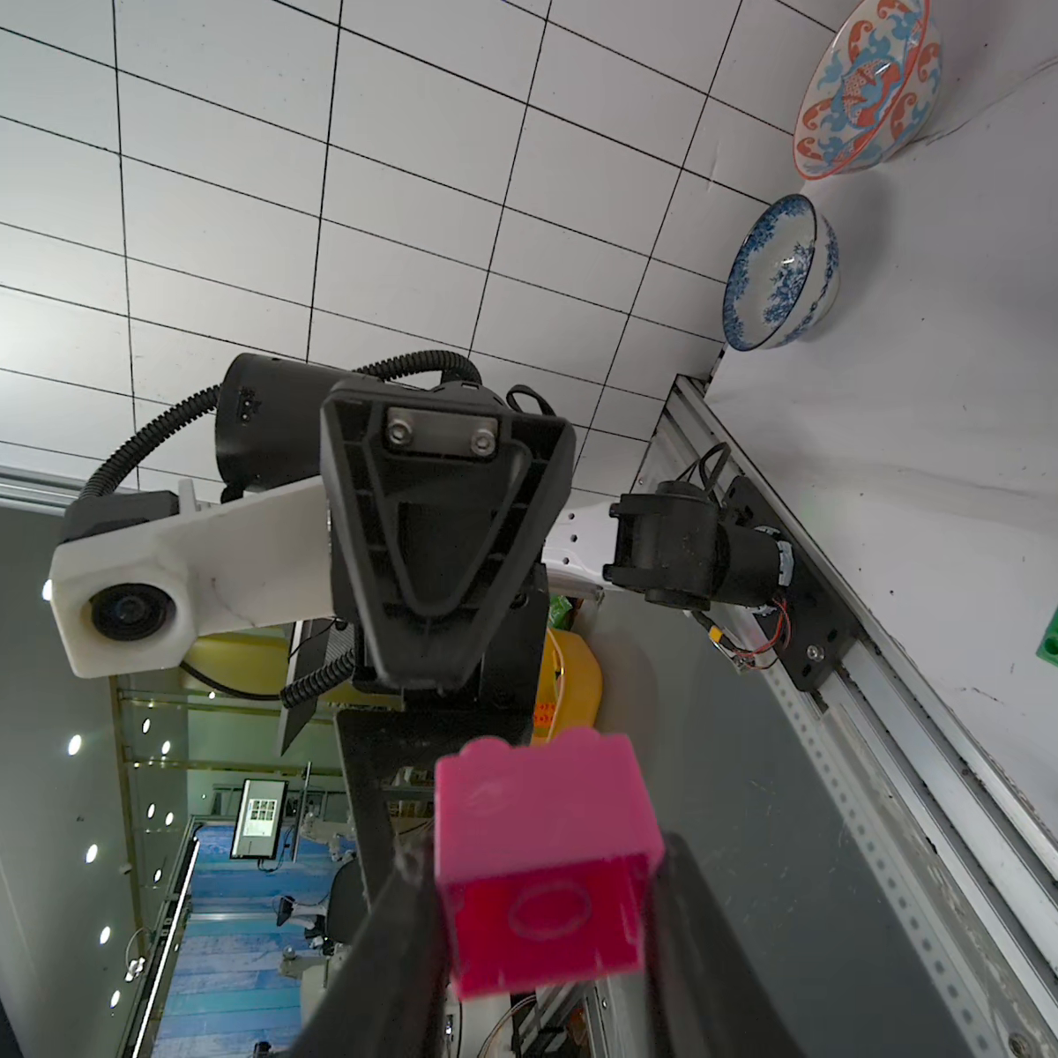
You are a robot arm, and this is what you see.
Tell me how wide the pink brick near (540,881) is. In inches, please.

1.2 in

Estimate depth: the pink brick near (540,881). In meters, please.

0.076 m

